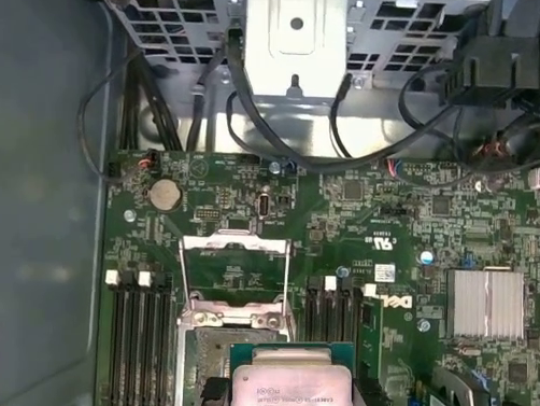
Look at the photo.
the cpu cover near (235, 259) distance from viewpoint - 27.7 centimeters
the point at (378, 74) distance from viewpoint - 30.3 centimeters
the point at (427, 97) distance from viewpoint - 30.5 centimeters
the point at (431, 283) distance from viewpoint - 27.4 centimeters
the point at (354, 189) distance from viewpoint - 28.2 centimeters
